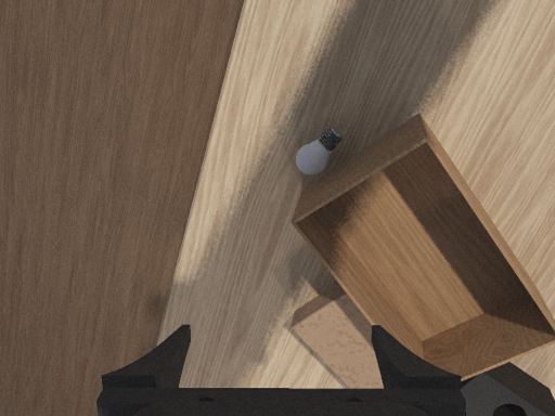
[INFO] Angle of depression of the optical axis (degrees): 64
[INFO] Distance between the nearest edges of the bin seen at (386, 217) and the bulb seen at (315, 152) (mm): 6
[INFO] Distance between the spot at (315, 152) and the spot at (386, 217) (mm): 69
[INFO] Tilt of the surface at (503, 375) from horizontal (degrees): 90
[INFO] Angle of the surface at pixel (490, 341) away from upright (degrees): 0
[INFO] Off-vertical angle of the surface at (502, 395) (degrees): 90
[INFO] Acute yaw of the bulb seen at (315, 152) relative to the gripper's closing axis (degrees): 50
